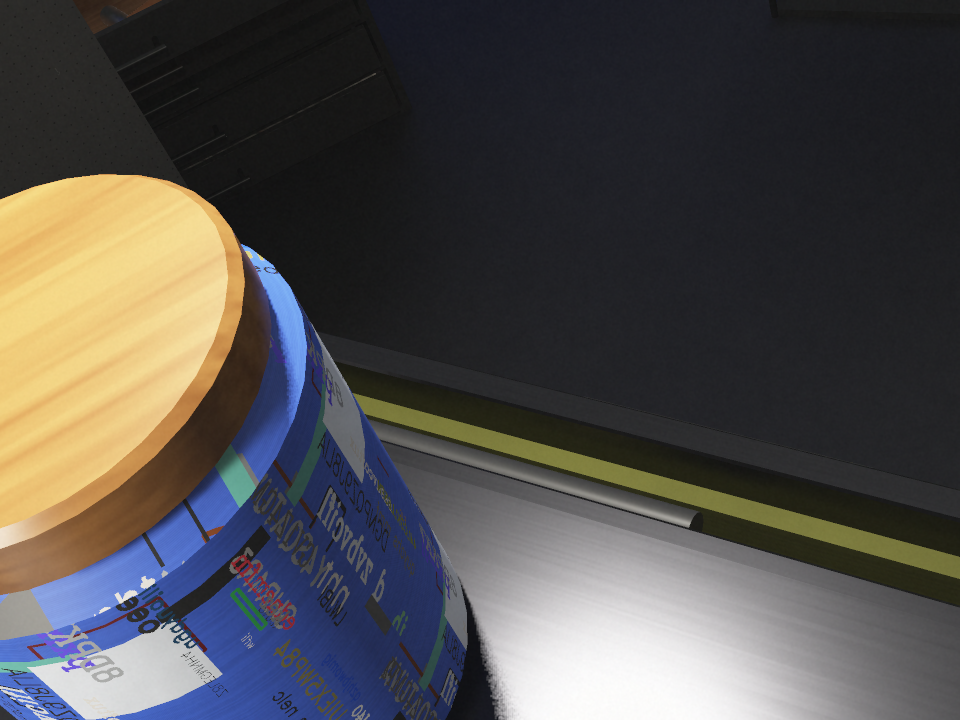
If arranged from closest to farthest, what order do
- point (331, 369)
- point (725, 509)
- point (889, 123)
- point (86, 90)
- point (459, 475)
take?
point (331, 369)
point (459, 475)
point (725, 509)
point (86, 90)
point (889, 123)

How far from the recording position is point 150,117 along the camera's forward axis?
2147 millimetres

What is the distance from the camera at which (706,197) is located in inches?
79.20

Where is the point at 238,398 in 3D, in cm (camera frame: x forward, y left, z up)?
(22.9, 3.8, -0.6)

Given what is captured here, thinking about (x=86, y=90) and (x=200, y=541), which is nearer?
(x=200, y=541)

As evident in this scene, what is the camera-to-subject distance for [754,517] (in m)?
0.52

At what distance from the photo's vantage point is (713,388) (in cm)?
180.5

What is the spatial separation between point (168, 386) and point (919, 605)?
0.17 metres

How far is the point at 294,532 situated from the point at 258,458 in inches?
0.66

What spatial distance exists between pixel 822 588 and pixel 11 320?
169 mm

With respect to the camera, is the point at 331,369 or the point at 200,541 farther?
the point at 331,369

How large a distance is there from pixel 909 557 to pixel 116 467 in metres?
0.34

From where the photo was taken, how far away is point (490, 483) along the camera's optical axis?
359mm

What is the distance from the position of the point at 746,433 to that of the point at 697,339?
0.542 feet

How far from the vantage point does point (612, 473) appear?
1.790 feet

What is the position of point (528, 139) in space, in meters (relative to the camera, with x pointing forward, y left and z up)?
(2.194, -0.073, 0.332)

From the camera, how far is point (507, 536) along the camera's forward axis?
332mm

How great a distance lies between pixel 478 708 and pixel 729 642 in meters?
0.05

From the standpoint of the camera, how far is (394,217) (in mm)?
2172

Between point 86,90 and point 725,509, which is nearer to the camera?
point 725,509

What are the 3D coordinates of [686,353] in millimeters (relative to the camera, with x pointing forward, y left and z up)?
(1851, -262, 8)

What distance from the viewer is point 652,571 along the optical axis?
1.035 ft

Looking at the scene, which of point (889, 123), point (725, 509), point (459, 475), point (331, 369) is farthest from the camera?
point (889, 123)
